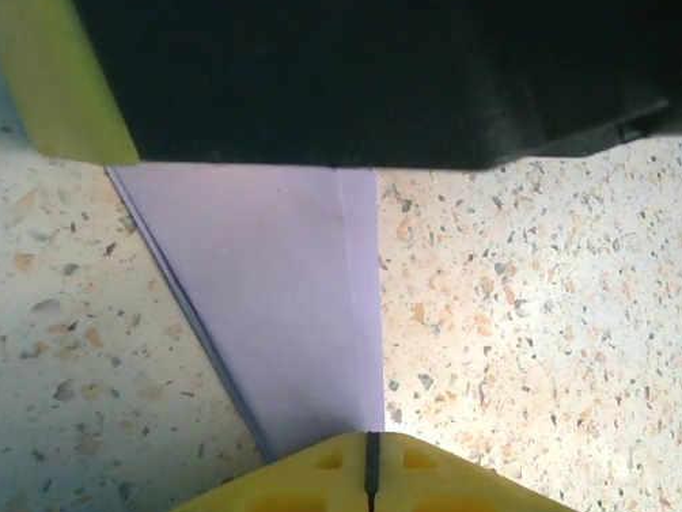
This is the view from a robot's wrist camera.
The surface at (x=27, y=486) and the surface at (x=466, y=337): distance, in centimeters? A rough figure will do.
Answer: They're about 8 cm apart.
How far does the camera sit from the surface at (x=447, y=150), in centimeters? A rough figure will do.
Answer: 4 cm from the camera.
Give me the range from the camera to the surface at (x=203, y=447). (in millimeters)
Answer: The depth is 84 mm.
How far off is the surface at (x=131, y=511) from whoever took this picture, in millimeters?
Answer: The surface at (x=131, y=511) sits about 78 mm away.
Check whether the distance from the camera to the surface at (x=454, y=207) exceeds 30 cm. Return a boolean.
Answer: false
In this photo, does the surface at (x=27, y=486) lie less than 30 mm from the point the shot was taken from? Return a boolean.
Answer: false
